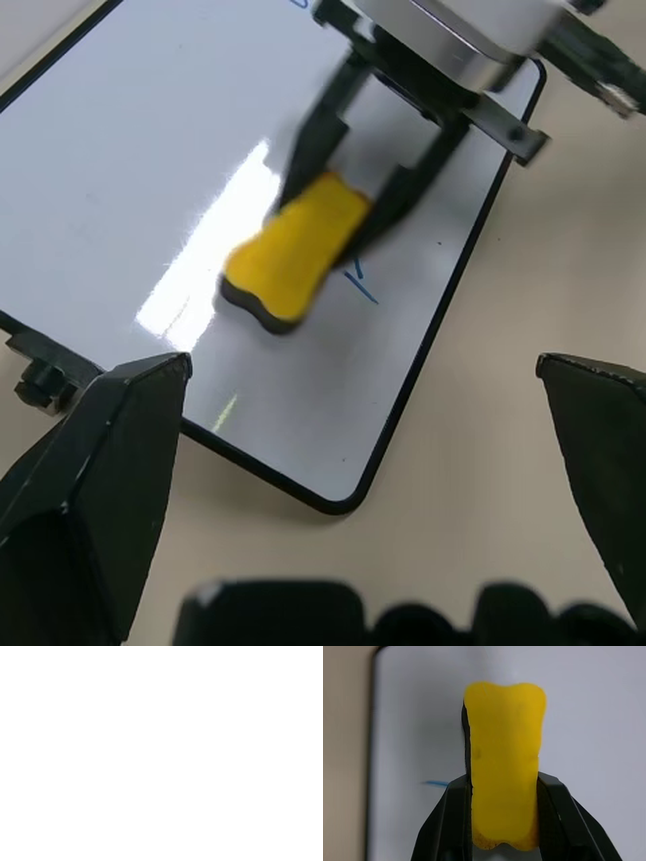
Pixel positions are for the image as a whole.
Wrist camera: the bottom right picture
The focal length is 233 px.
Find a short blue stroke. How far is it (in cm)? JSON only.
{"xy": [436, 782], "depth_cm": 10.8}
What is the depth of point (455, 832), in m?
0.064
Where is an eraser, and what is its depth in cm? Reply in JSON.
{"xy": [505, 778], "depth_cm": 8.6}
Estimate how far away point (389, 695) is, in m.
0.117
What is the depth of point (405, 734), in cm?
11.3
